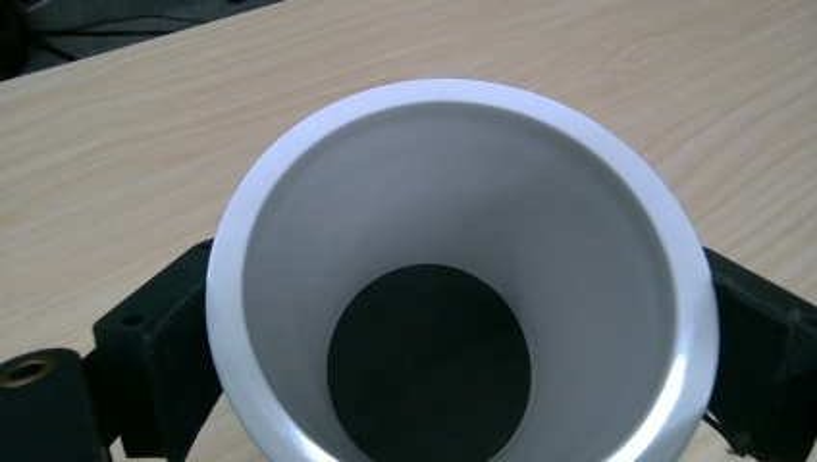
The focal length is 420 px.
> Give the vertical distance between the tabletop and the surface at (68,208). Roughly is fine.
It's 0 cm up.
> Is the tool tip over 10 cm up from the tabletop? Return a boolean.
False
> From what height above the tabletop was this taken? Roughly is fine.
The camera is at 17 cm.
